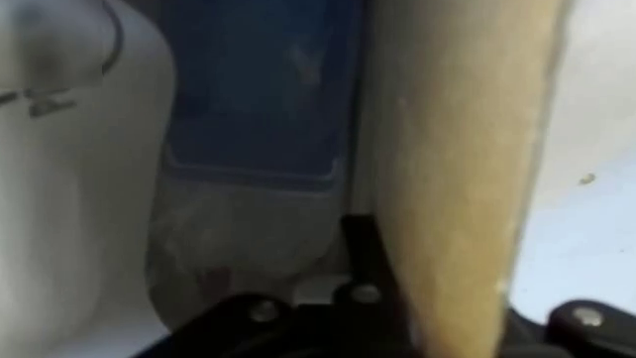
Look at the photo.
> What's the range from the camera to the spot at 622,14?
I'd say 11.6 inches.
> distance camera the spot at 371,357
Roughly 4.0 inches.
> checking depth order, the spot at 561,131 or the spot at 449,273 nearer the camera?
The spot at 449,273 is in front.
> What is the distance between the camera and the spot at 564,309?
Somewhere near 5.1 inches.
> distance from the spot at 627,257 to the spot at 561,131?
Estimated: 3.1 inches.
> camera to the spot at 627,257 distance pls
Somewhere near 13.9 inches.
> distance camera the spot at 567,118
Roughly 12.4 inches.
